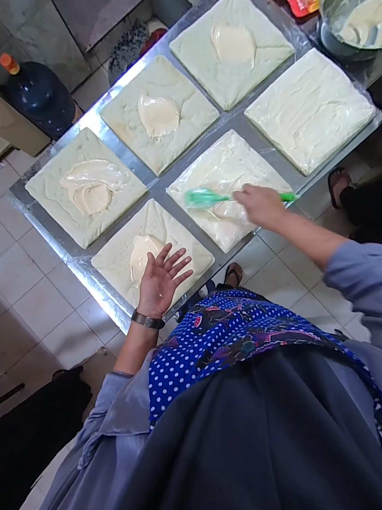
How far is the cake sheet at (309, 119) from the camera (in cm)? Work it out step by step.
Opposite edges: (274, 146), (347, 76)
Physical span ≈ 27.8 cm
Span in pixels = √((347 - 274)² + (146 - 76)²) = 101 px
Focal length ≈ 210 px
Depth = focal length × physical span / span in pixels = 210 × 27.8 / 101 = 57.8 cm
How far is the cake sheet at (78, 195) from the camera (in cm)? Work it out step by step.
Opposite edges: (52, 218), (117, 156)
Physical span ≈ 25.5 cm
Span in pixels = √((117 - 52)² + (218 - 156)²) = 90 px
Depth = focal length × physical span / span in pixels = 210 × 25.5 / 90 = 59.5 cm
